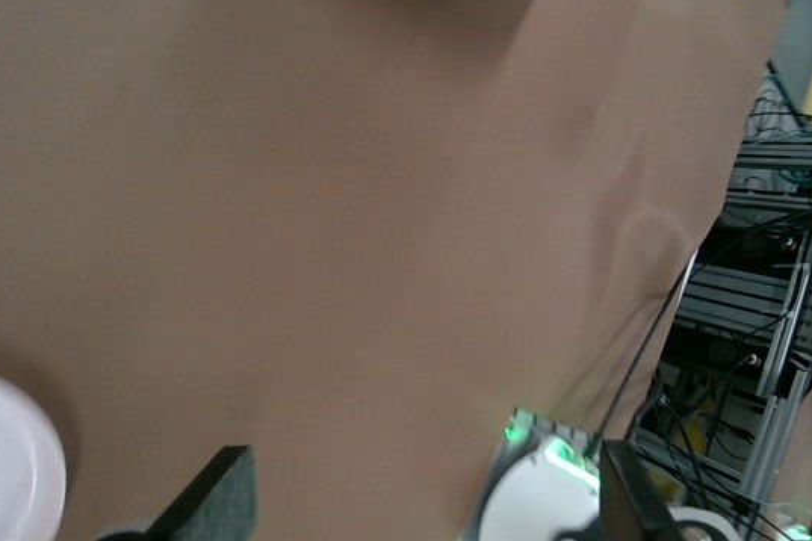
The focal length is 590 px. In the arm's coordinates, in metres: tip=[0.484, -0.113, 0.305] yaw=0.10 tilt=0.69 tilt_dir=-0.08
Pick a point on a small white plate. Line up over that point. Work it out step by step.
Small white plate: at (21, 457)
Spot straight below the gripper: (169, 257)
Error right in the picture ≈ -0.097 m
Error up in the picture ≈ -0.110 m
Picture right, in the arm's axes = (cos(yaw), sin(yaw)) = (cos(0.10), sin(0.10)) = (0.995, 0.100)
Picture up, in the arm's axes = (-sin(yaw), cos(yaw)) = (-0.100, 0.995)
Move = error right × picture right + error up × picture up = -0.097 × (0.995, 0.100) + (-0.110) × (-0.100, 0.995) = (-0.086, -0.119) m
Target = tip + move = (0.484, -0.113) + (-0.086, -0.119) = (0.398, -0.232) m
Distance to move = √((-0.086)² + (-0.119)²) = 0.147 m
Lined up to begin with (within 0.02 m)? 0.147 ≥ 0.02, so no
